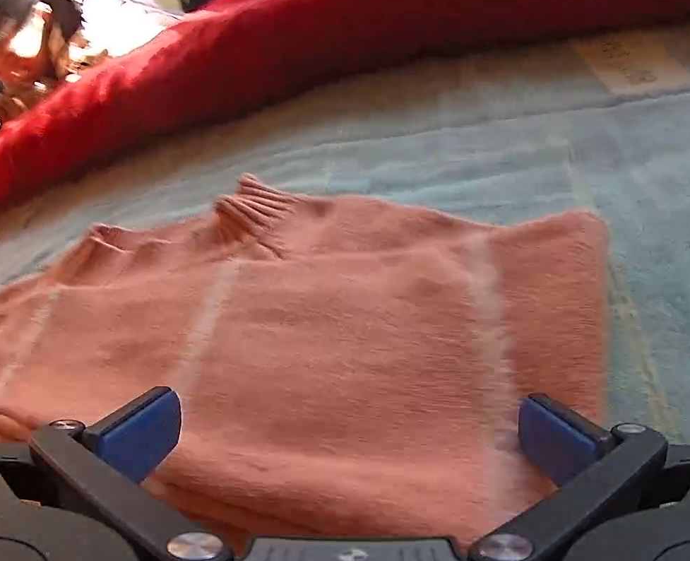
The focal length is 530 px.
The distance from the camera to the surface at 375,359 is one hundred ninety-one millimetres.
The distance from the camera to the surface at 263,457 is one hundred sixty-one millimetres.
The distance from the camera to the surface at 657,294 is one hundred eighty-eight millimetres.
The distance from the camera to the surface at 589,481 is seventy-two millimetres.
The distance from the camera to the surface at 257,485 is one hundred fifty-one millimetres.
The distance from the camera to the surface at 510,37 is four hundred forty-three millimetres.
